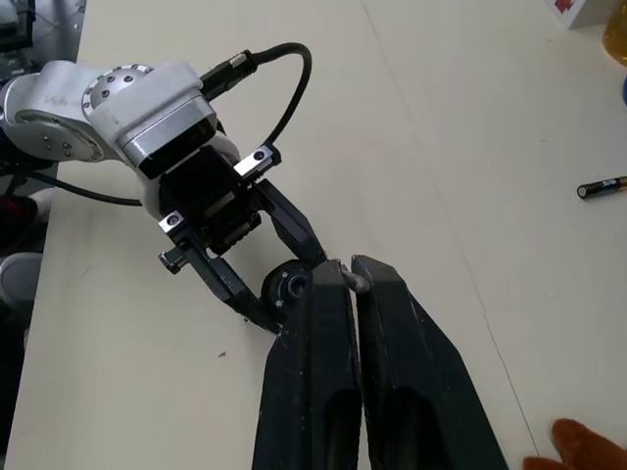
Could you estimate how far the point at (414,66) is from the camera? Tell me briefly. Around 496 mm.
Less than 100 mm between the lens and the point at (404,309)? (yes/no) yes
Is distance camera to the point at (58,288) smaller than 200 mm? (yes/no) no
The point at (474,336) and the point at (60,152): distance? Tell me briefly. It's about 371 mm.
Checking: how far is the point at (60,152) from my camera right now? Tell me briefly. Estimated at 289 mm.
